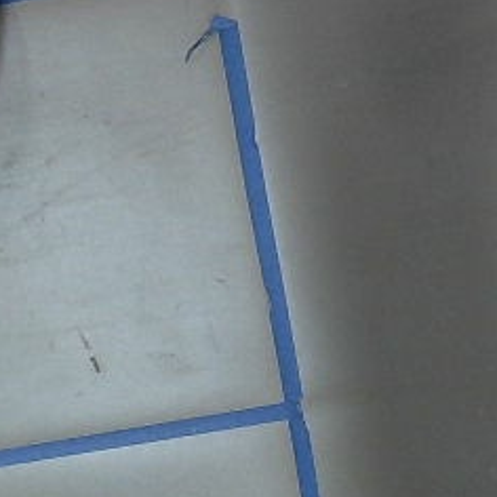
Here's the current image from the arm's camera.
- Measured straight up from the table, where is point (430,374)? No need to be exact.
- Its height is 0 millimetres.
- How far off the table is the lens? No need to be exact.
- The camera is at 486 millimetres.
